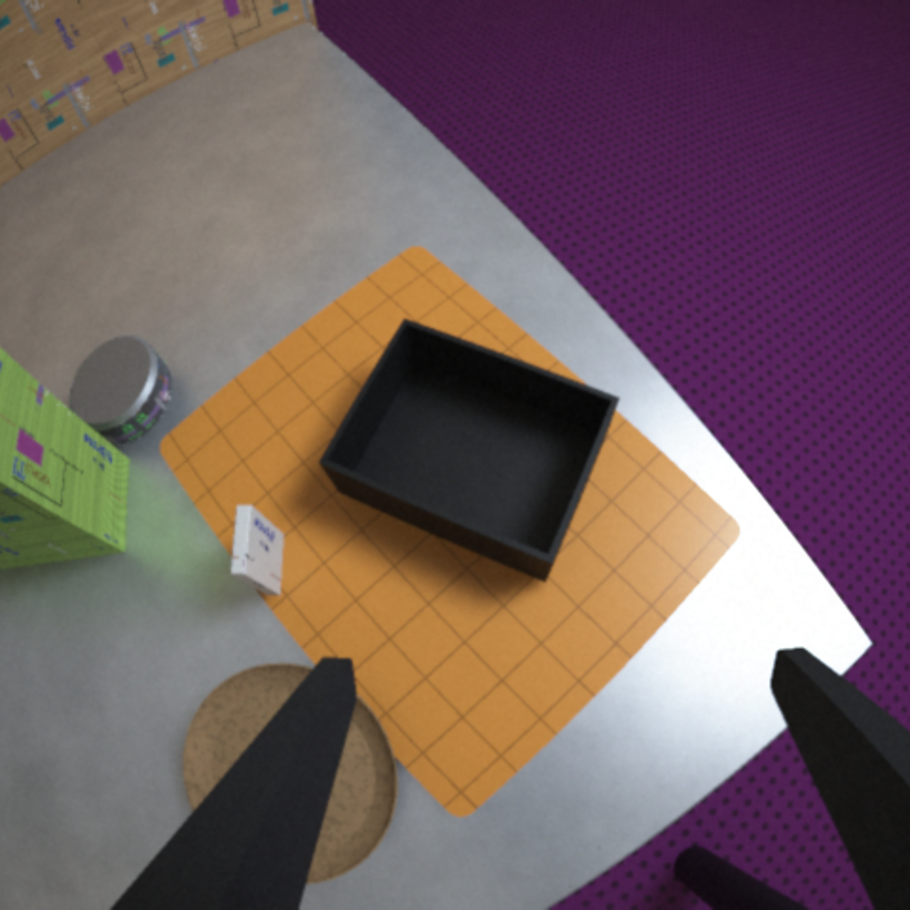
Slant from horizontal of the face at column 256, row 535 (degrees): 89
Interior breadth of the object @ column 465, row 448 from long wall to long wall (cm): 10.6
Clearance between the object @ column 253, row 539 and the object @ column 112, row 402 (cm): 14.0
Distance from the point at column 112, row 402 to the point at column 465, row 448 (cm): 27.0
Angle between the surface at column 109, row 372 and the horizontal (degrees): 0
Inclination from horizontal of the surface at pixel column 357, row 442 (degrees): 89
